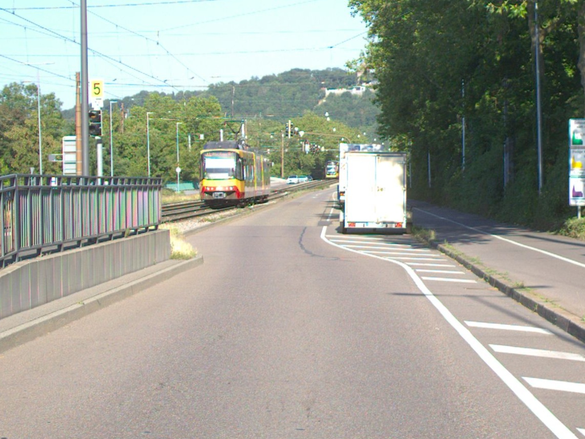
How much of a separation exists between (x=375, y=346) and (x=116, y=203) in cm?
936

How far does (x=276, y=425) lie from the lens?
11.3 m

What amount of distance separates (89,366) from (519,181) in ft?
185

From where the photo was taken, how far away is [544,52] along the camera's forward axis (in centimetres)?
6563

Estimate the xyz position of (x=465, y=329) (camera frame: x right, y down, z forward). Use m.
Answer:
(1.89, 1.19, 19.12)

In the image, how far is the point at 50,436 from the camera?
10.7m

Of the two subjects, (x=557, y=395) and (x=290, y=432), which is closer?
(x=290, y=432)

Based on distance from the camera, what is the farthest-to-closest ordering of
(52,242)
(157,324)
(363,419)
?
(52,242) → (157,324) → (363,419)

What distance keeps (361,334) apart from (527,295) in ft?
23.7

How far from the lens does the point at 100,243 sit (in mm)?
24513

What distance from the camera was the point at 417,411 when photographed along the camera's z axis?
12.1m

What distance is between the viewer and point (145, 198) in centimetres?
2864

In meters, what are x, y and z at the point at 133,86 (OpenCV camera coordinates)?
(-3.31, -2.75, 36.50)

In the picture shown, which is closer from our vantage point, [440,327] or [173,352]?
[173,352]

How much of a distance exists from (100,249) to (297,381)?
32.2 feet

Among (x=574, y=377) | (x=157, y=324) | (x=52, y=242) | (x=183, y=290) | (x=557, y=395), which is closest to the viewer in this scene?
(x=557, y=395)

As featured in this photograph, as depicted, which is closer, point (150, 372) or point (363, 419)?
point (363, 419)

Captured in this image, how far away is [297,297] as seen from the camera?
24.1 m

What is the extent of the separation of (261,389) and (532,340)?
5.28 meters

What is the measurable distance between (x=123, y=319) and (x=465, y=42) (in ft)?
138

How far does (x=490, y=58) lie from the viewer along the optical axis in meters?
64.9

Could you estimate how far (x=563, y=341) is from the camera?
17.8m

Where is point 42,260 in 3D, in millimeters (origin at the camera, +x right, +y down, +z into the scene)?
(-2818, 453, 19864)
